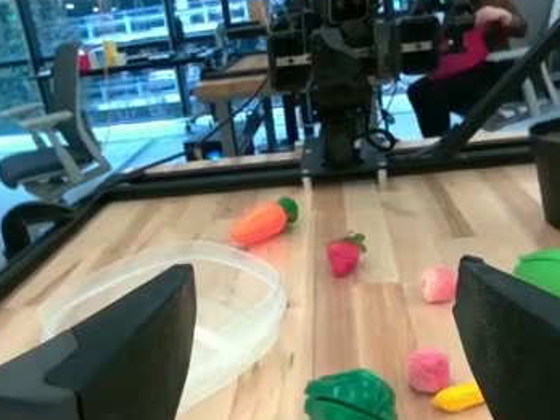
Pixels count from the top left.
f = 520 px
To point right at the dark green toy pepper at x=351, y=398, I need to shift 1 inch to the right and 6 inches down.
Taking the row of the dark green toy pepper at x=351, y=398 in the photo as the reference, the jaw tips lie above it.
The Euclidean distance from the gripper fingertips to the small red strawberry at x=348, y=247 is 16 inches.
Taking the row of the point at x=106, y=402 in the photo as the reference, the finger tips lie above it.
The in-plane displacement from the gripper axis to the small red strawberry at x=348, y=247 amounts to 2 inches right and 6 inches down.
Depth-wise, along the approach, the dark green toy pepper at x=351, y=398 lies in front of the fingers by 5 inches.
